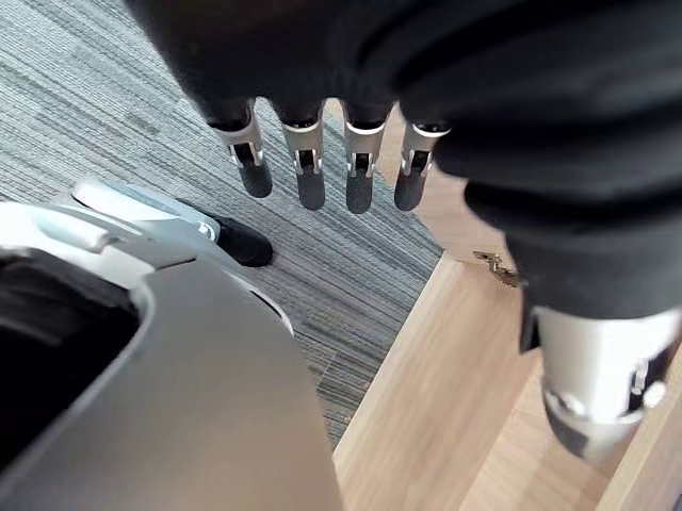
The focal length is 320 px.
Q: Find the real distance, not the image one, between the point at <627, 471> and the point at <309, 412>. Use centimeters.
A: Straight line: 41.2 centimeters.
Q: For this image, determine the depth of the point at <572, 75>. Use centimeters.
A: Roughly 3.3 centimeters.
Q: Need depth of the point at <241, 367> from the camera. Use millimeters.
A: About 92 millimeters.
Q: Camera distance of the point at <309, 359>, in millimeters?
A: It's 667 millimeters away.
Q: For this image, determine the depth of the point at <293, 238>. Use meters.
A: It's 0.618 meters away.
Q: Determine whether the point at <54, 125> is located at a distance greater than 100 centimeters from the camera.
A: nope
